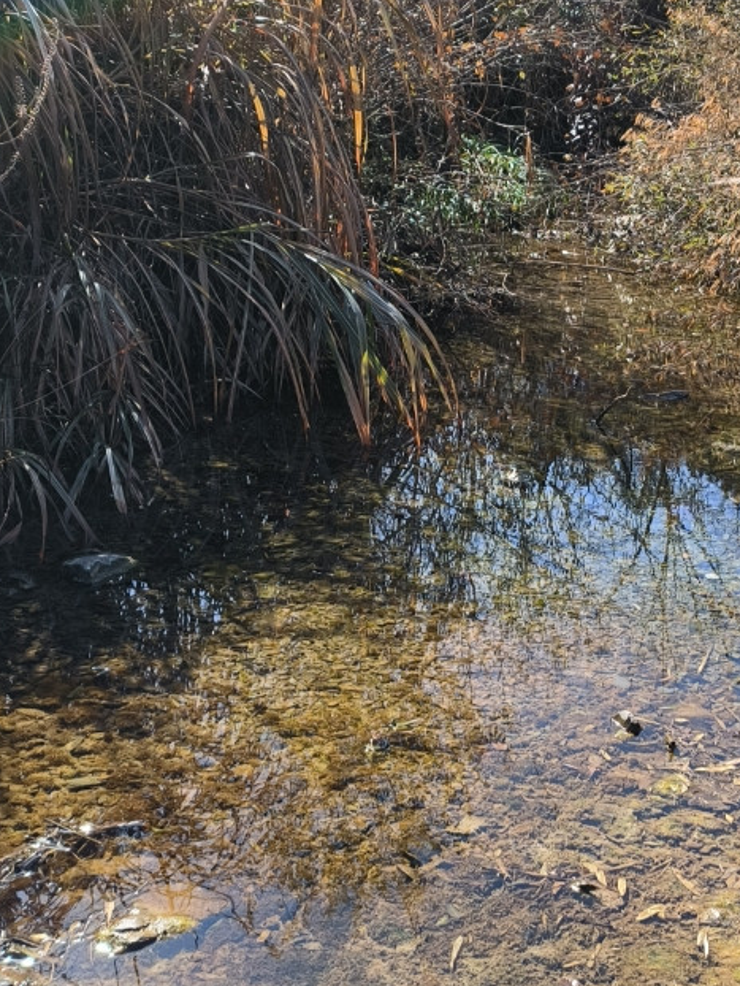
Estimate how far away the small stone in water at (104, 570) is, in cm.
328.1
